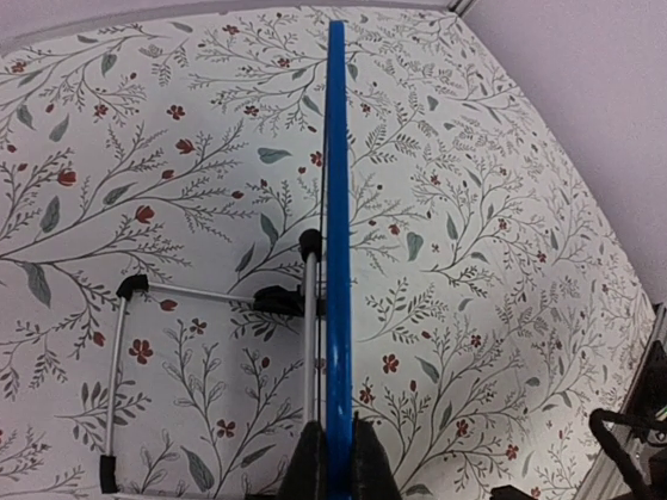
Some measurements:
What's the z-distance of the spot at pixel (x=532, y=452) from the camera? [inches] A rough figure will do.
Around 14in

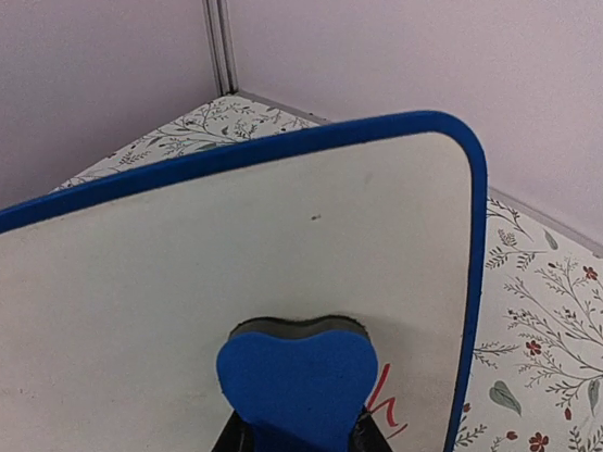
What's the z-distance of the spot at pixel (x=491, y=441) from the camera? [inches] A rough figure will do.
Around 8in

